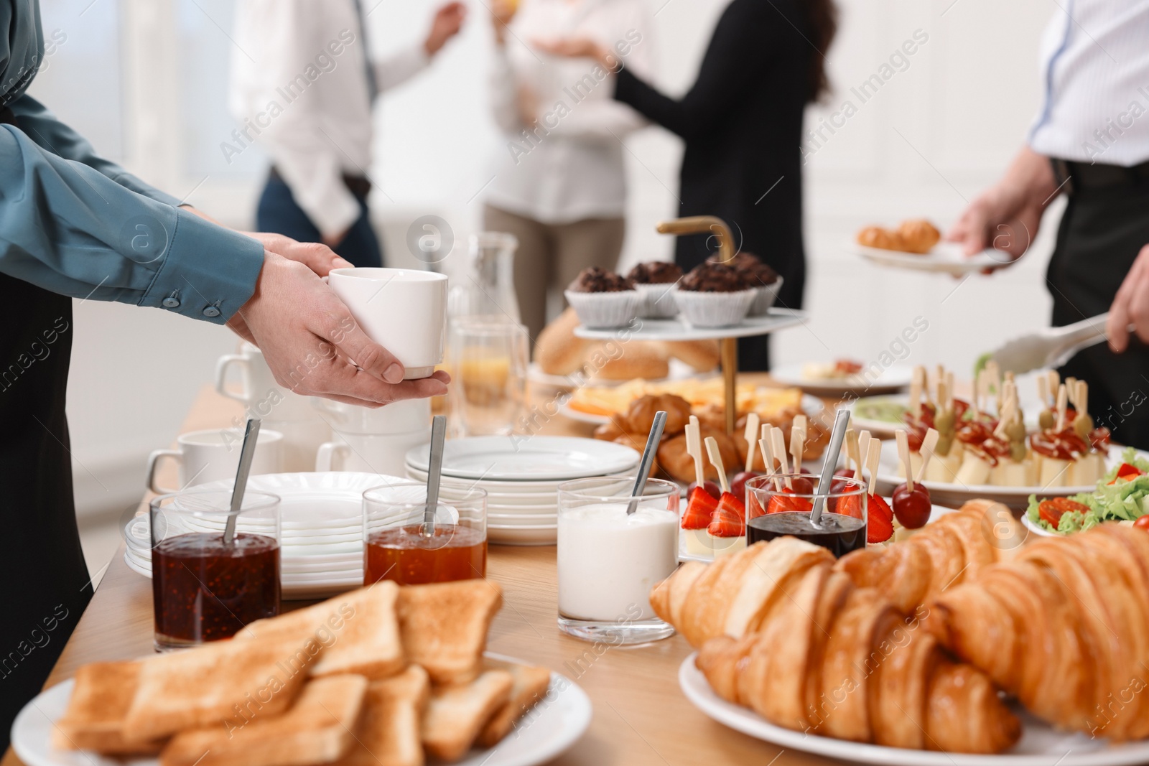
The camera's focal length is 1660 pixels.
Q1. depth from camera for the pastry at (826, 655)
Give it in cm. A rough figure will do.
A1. 74cm or so.

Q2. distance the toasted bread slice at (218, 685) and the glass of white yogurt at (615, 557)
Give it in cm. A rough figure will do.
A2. I'd say 25cm.

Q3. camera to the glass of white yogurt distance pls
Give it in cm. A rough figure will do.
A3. 89cm or so.

